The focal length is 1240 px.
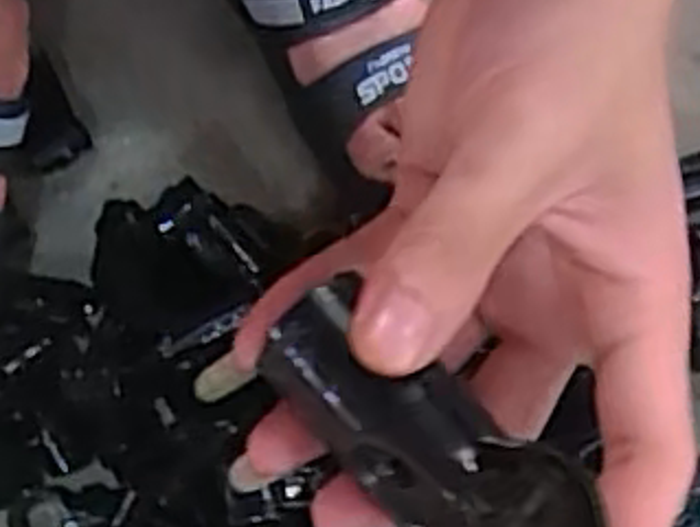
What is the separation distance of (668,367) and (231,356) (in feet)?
0.324

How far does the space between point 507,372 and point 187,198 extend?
47.4cm

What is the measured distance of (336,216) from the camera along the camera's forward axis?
0.743 m

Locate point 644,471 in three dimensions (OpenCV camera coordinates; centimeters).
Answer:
(6.4, 4.5, 27.1)

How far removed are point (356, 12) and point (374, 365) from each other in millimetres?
526

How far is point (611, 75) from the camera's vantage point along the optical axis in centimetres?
28.5

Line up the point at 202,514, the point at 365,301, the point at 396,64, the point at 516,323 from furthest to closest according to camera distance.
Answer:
the point at 396,64
the point at 202,514
the point at 516,323
the point at 365,301

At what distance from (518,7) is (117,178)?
514 millimetres

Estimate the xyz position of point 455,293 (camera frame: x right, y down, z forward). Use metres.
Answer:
(0.022, 0.006, 0.262)

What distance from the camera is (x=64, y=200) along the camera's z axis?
2.504 ft

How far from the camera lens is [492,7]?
29.2 centimetres

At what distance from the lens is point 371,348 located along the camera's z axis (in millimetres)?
256

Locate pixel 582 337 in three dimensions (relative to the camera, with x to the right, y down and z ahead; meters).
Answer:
(0.056, 0.018, 0.297)

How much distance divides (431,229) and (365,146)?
0.472 meters

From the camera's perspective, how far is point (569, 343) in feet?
0.988

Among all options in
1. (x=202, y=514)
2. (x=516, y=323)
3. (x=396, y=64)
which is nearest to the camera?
(x=516, y=323)

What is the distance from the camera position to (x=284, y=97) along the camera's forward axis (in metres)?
0.790

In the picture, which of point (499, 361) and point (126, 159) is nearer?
point (499, 361)

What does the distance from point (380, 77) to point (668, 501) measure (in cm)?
50.8

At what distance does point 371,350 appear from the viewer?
25.6 centimetres

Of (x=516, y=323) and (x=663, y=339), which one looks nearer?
(x=663, y=339)

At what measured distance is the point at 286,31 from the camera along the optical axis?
751 mm

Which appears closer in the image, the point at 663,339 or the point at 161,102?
the point at 663,339
